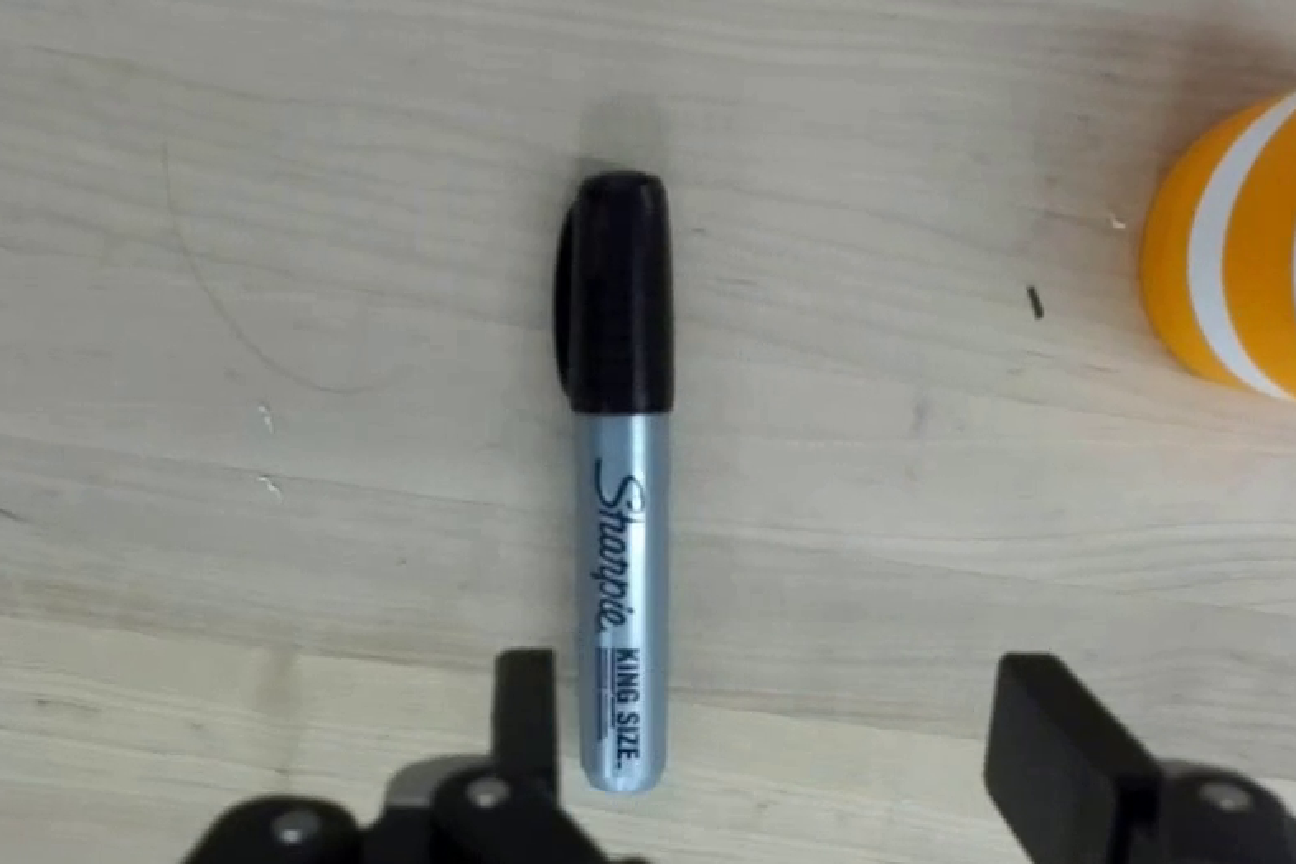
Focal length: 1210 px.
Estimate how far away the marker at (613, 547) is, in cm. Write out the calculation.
True size ≈ 14.0 cm
Endpoints: (613, 170), (613, 792)
Apparent size = 792 - 170 = 622 px
Depth = focal length * true size / apparent size = 1210 * 14.0 / 622 = 27.2 cm
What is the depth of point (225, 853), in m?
0.110
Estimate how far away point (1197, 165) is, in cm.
25.7
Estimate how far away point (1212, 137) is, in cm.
26.0
